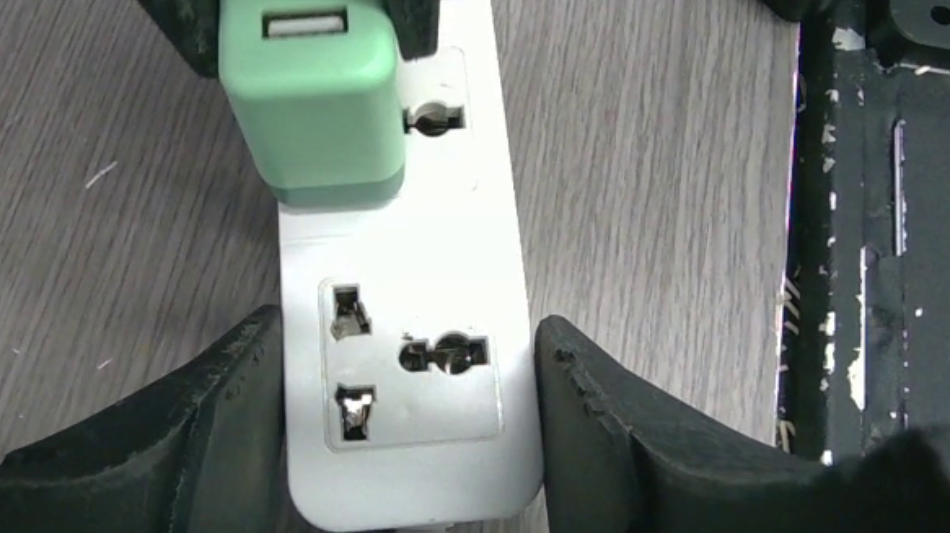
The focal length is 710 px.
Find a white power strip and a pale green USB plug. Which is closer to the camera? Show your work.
White power strip: at (414, 439), depth ≈ 12.7 cm
Pale green USB plug: at (308, 43), depth ≈ 10.0 cm
Compare the depths: 10.0 < 12.7
Answer: pale green USB plug
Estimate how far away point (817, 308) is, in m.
0.174
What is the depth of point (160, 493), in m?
0.075
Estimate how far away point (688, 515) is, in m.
0.062
